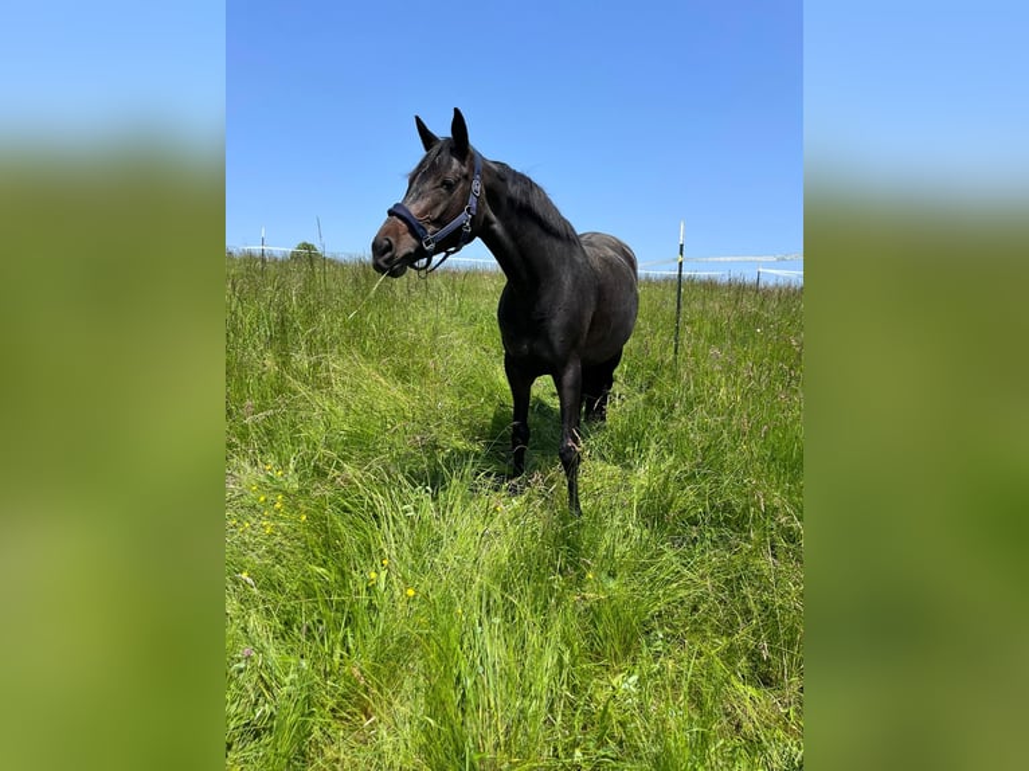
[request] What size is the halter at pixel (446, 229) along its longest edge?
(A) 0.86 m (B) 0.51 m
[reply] B
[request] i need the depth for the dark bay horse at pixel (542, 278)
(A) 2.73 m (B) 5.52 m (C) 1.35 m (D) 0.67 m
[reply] A
